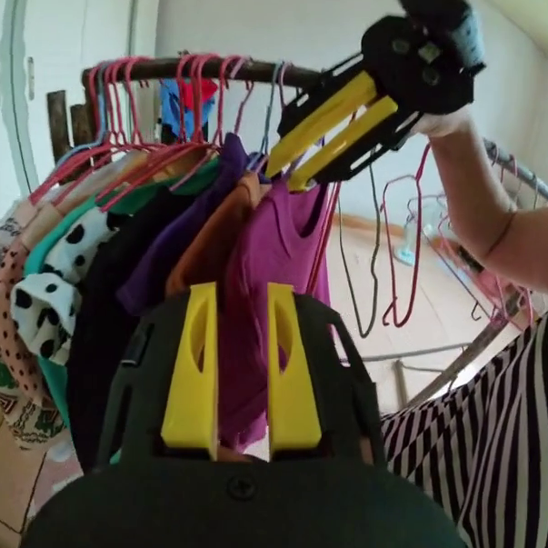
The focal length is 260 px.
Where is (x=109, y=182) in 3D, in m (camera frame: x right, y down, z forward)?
(-0.213, -0.126, 0.282)

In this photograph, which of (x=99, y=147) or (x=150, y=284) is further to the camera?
(x=99, y=147)

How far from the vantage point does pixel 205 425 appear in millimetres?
60

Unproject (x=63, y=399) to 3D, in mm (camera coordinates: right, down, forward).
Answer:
(-268, 159, 229)

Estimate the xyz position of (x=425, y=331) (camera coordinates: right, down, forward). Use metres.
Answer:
(1.429, 0.503, 2.132)

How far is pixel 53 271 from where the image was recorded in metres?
0.18

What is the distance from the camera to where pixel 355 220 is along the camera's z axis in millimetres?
3327

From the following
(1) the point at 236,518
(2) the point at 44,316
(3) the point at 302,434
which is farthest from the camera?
(2) the point at 44,316

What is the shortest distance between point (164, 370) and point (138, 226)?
0.19m

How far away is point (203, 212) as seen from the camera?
25.2 cm

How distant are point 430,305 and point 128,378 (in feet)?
9.71

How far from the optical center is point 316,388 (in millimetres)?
74

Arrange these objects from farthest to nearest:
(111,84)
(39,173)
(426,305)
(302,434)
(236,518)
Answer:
(426,305) > (39,173) > (111,84) > (302,434) > (236,518)

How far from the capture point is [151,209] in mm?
235

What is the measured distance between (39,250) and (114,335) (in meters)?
0.12

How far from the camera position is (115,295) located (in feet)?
0.62

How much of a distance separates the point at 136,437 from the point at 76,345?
0.20 m

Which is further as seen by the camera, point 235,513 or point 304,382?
point 304,382

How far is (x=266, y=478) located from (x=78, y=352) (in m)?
0.23

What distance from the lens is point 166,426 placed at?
2.27 inches

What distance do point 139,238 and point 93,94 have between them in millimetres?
276

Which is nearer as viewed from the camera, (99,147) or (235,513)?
(235,513)

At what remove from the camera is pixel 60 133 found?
0.28 metres
